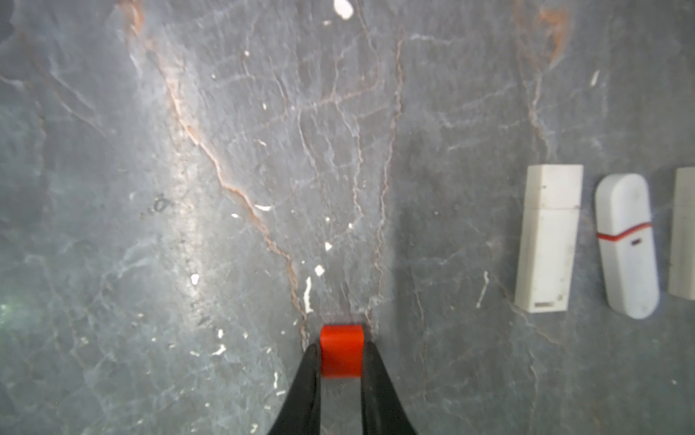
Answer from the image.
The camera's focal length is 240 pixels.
Q1. Tell me the distance from the camera to point <429, 69>. Use a full sentence.
A1. Relative to the camera, point <429, 69> sits at a depth of 8.9 cm.

Q2. Tell me the distance from the camera to point <277, 200>. Use a full sentence.
A2. Relative to the camera, point <277, 200> sits at a depth of 8.8 cm.

Q3. Tell me the distance from the camera to point <150, 301>. Use a full sentence.
A3. Relative to the camera, point <150, 301> sits at a depth of 8.7 cm.

Q4. Tell me the distance from the camera to point <363, 360>. Use a full sentence.
A4. Relative to the camera, point <363, 360> sits at a depth of 8.3 cm.

Q5. Tell me the distance from the camera to point <413, 328>. Use a full sentence.
A5. Relative to the camera, point <413, 328> sits at a depth of 10.2 cm.

